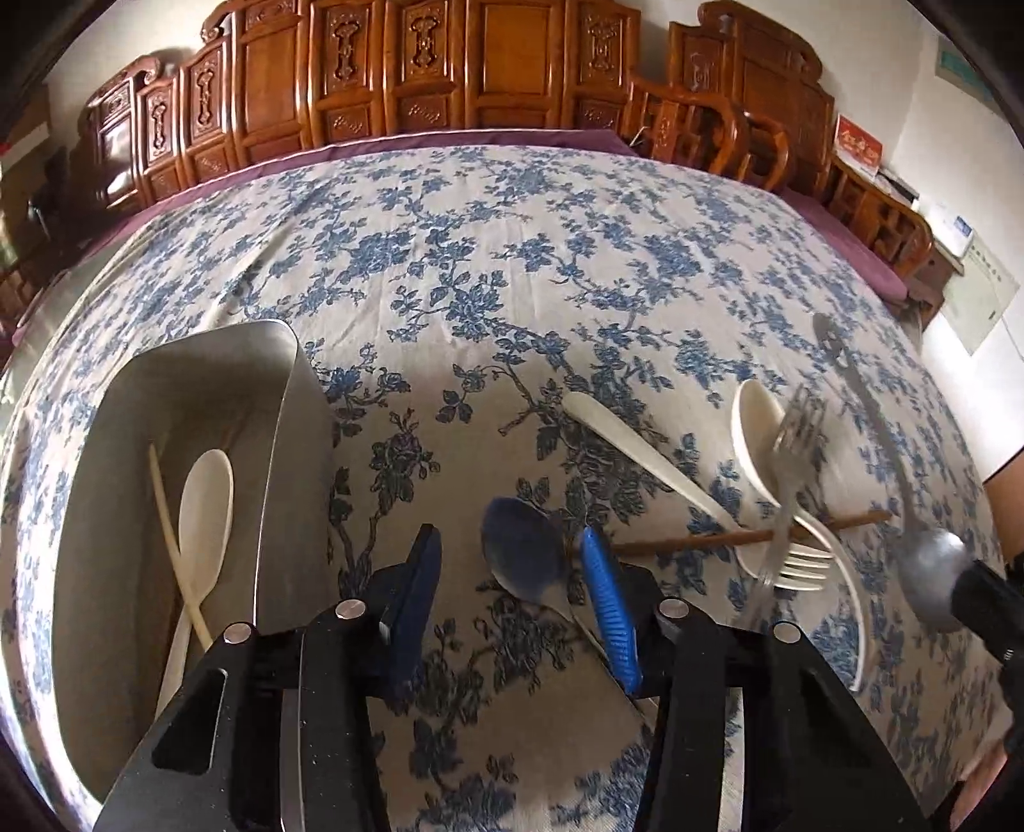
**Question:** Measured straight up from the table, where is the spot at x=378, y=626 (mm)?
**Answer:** 66

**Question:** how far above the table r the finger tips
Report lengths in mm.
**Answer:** 22

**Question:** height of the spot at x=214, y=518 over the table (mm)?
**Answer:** 17

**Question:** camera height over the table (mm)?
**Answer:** 150

